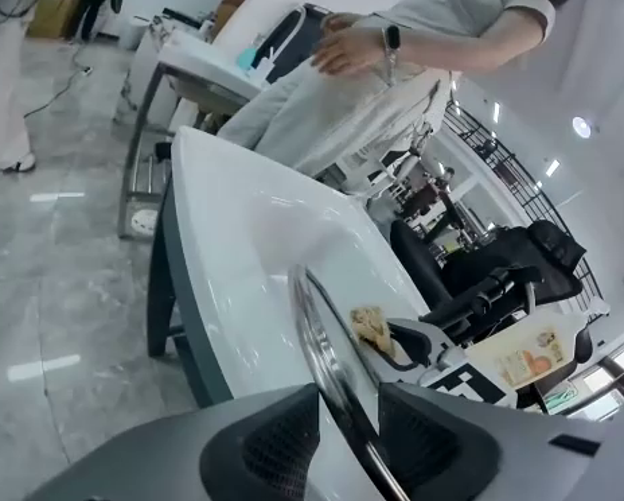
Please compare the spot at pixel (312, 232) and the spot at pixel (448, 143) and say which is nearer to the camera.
Of the spot at pixel (448, 143) and the spot at pixel (312, 232), the one nearer the lens is the spot at pixel (312, 232).
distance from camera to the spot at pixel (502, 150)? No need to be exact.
The distance from the camera to the spot at pixel (502, 150) is 384 cm.
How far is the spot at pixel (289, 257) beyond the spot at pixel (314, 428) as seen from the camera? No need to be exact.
The additional distance from the camera to the spot at pixel (289, 257), beyond the spot at pixel (314, 428), is 27 cm.
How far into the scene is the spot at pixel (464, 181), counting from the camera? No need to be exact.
The spot at pixel (464, 181) sits 437 cm from the camera.
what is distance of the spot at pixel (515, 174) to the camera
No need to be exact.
The spot at pixel (515, 174) appears at a camera distance of 364 cm.
